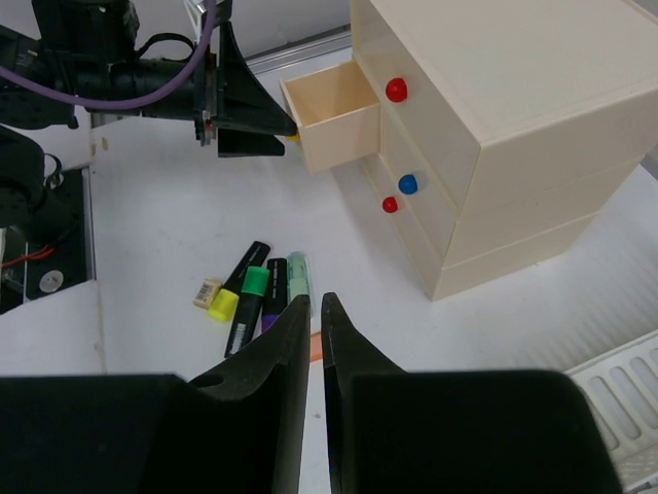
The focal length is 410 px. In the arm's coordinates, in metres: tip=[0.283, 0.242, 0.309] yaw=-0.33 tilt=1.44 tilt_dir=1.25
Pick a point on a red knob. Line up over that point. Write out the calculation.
Red knob: at (396, 87)
Spot straight below the gripper: (343, 429)
Offset right in the image: about 0.054 m
Offset up in the image: about 0.218 m
Image right, in the arm's axes = (cos(yaw), sin(yaw)) = (cos(-0.33), sin(-0.33)) = (0.946, -0.324)
Image up, in the arm's axes = (-sin(yaw), cos(yaw)) = (0.324, 0.946)
Move = offset right * image right + offset up * image up = 0.054 * (0.946, -0.324) + 0.218 * (0.324, 0.946) = (0.122, 0.189) m
Target = tip + move = (0.283, 0.242) + (0.122, 0.189) = (0.405, 0.431) m
Length of the move = sqrt(0.122^2 + 0.189^2) = 0.225 m
Already lined up (within 0.02 m)? 0.225 >= 0.02, so no
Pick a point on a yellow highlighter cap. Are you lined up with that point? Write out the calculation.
Yellow highlighter cap: at (222, 309)
Spot straight below the gripper: (343, 429)
Offset right in the image: about -0.131 m
Offset up in the image: about 0.124 m
Image right, in the arm's axes = (cos(yaw), sin(yaw)) = (cos(-0.33), sin(-0.33)) = (0.946, -0.324)
Image up, in the arm's axes = (-sin(yaw), cos(yaw)) = (0.324, 0.946)
Move = offset right * image right + offset up * image up = -0.131 * (0.946, -0.324) + 0.124 * (0.324, 0.946) = (-0.084, 0.160) m
Target = tip + move = (0.283, 0.242) + (-0.084, 0.160) = (0.199, 0.402) m
Length of the move = sqrt((-0.084)^2 + 0.160^2) = 0.181 m
Lined up (within 0.02 m)? 0.181 >= 0.02, so no
